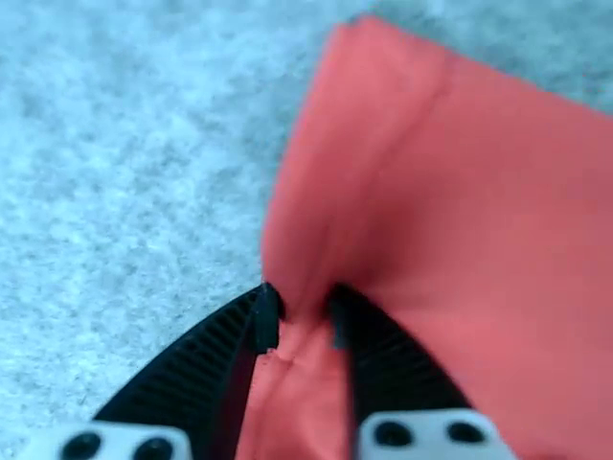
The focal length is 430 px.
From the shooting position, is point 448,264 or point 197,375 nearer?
point 197,375

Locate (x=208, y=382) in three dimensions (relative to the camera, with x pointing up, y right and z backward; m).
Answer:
(-0.032, -0.018, -0.089)

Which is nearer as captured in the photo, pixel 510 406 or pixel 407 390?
pixel 407 390

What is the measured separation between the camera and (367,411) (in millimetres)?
81

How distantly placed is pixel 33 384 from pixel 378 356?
13.8cm

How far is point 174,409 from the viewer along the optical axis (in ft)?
0.270

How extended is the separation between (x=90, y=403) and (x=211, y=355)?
101 millimetres

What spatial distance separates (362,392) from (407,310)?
53 millimetres

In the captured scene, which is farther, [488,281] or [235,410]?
[488,281]

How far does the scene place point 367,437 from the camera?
0.242ft

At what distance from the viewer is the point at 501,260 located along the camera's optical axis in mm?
126

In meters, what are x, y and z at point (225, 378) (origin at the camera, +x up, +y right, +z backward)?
(-0.032, -0.014, -0.091)

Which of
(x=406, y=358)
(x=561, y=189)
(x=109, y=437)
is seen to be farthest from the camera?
(x=561, y=189)

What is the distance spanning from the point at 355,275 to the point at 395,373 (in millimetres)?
45

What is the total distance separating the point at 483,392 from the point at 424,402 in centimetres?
6.7

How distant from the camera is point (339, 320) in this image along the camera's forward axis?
0.113 metres

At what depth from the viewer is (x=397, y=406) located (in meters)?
0.082

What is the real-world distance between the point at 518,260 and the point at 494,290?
0.011m

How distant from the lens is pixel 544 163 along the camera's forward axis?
11.7 centimetres

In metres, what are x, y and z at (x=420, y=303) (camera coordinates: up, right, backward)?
(-0.024, 0.038, -0.133)

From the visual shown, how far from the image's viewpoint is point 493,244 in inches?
4.93

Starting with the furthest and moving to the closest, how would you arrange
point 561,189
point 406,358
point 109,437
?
point 561,189 → point 406,358 → point 109,437

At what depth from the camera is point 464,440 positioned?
77mm
